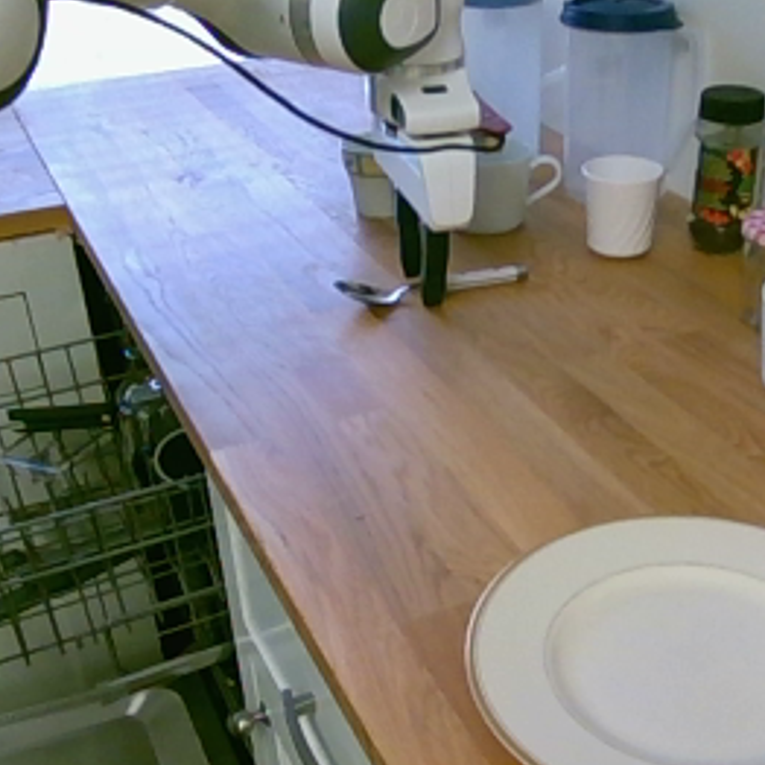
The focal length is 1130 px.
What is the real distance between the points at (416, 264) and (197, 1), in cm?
33.9
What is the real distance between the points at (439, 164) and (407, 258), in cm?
19.2
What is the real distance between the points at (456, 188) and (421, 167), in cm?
3.4
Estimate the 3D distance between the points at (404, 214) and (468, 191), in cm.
15.6
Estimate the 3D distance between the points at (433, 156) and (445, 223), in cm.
5.6
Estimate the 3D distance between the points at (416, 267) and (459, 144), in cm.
20.4
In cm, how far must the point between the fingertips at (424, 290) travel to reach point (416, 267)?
4.0
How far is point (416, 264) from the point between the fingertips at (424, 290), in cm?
4.1
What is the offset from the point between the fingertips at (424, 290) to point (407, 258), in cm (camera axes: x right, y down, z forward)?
-1.9, -3.5, 1.9
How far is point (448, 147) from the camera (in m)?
0.927
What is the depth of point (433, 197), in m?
0.935
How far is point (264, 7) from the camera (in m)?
0.857
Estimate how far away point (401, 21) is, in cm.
85.4
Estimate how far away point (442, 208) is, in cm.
94.2
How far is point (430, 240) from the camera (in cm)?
99.8
